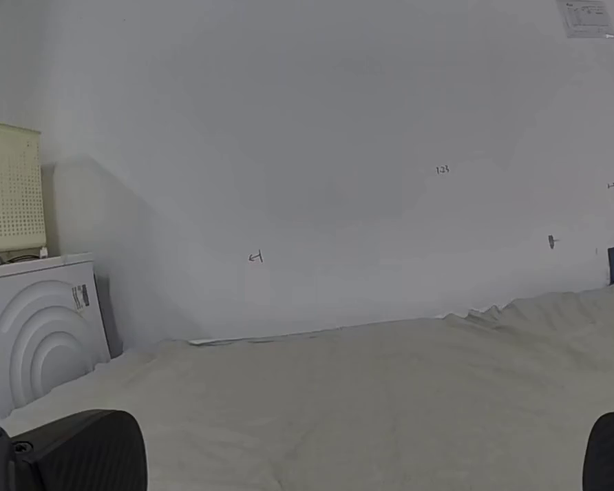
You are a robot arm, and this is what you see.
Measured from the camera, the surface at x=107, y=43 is 137 centimeters away.
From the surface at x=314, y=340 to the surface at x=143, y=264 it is 72 centimeters.
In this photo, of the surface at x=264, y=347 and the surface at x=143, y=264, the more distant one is the surface at x=143, y=264.
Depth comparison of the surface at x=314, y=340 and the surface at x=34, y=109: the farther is the surface at x=34, y=109.
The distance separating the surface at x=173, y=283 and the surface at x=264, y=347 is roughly 48 centimeters.
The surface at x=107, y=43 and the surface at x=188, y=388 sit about 139 centimeters from each other.
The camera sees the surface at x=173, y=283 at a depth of 137 centimeters.
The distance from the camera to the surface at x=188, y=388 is 83 centimeters.
